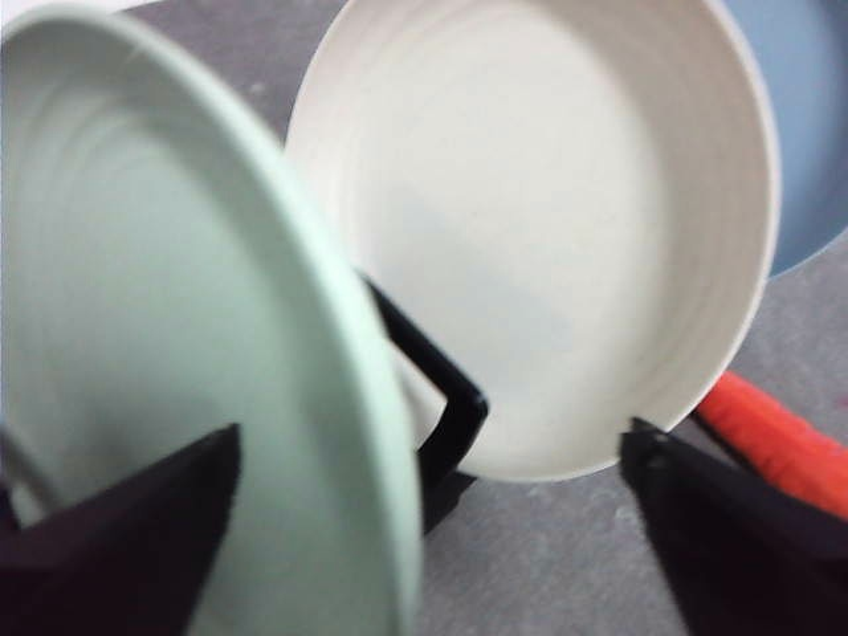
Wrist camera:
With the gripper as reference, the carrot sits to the right.
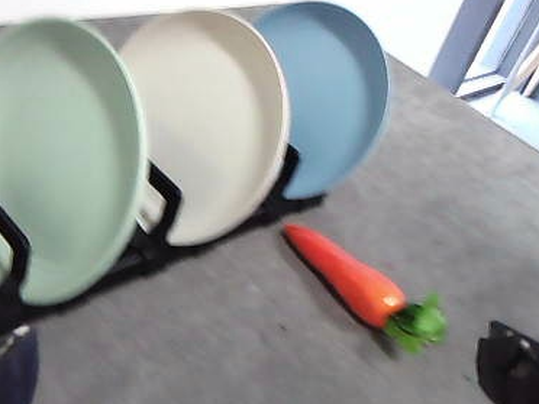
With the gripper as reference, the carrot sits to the right.
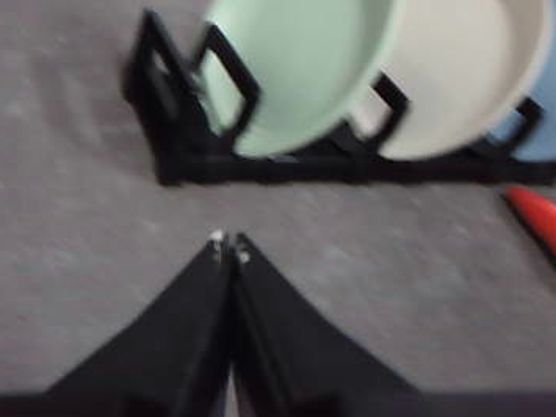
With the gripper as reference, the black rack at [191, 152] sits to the left.
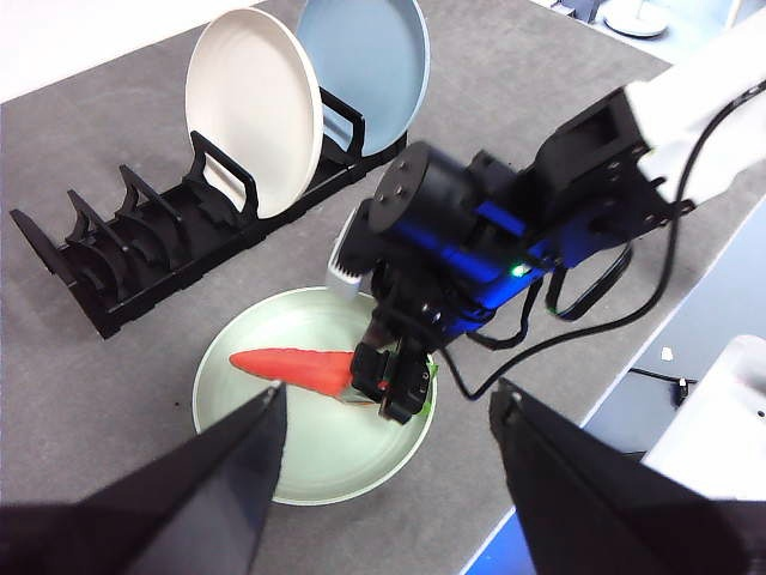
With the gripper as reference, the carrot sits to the left.
